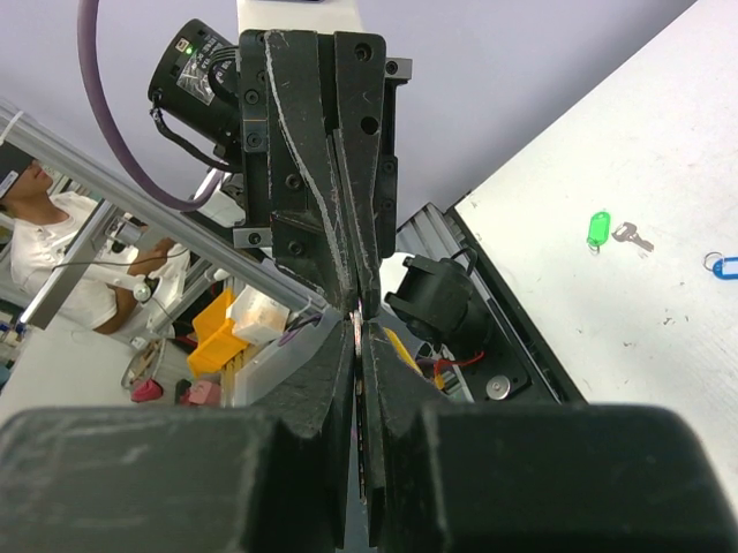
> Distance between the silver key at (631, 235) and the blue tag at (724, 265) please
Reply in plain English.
They're about 9.8 cm apart.
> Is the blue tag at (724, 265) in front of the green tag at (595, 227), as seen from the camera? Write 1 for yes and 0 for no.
1
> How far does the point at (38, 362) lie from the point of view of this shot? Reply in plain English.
Approximately 223.7 cm.
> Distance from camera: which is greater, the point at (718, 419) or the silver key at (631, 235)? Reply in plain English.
The farther one is the silver key at (631, 235).
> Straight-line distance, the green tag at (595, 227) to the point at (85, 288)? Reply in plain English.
That's roughly 128.8 cm.
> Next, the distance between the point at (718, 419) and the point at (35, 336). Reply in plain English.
Just about 279.9 cm.
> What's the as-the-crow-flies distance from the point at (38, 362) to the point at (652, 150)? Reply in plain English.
Roughly 267.1 cm in a straight line.
